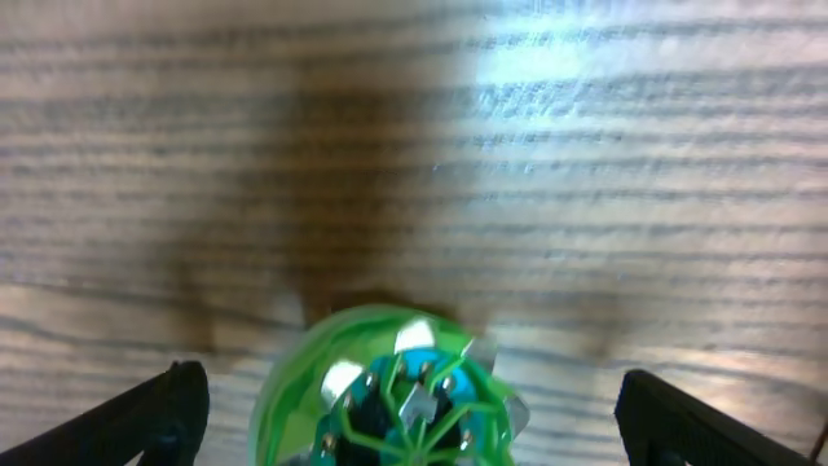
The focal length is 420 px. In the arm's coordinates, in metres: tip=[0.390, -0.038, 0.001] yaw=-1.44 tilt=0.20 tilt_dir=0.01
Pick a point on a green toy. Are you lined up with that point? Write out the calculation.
Green toy: at (383, 395)
Where the gripper would land: (411, 383)
Error right in the picture ~ -0.005 m
Error up in the picture ~ 0.005 m (as if seen from straight overhead; perspective puts the point's pixel below the landing spot)
Picture right, in the arm's axes = (cos(yaw), sin(yaw)) = (cos(-1.44), sin(-1.44)) = (0.130, -0.991)
Picture up, in the arm's axes = (-sin(yaw), cos(yaw)) = (0.991, 0.130)
Move = error right * picture right + error up * picture up = -0.005 * (0.130, -0.991) + 0.005 * (0.991, 0.130) = (0.004, 0.006) m
Target = tip + move = (0.390, -0.038) + (0.004, 0.006) = (0.394, -0.032) m
Length of the move = sqrt(0.004**2 + 0.006**2) = 0.007 m
Lined up (within 0.02 m)? 0.007 < 0.02, so yes
